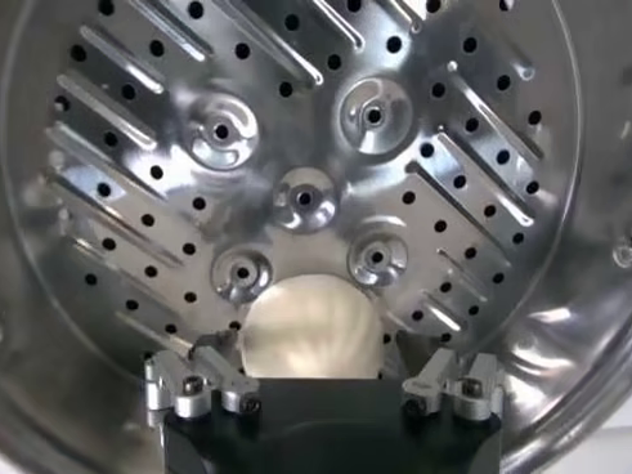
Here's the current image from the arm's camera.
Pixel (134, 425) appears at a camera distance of 21 cm.
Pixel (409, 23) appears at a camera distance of 19 cm.
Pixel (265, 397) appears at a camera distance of 15 cm.
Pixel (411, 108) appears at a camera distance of 20 cm.
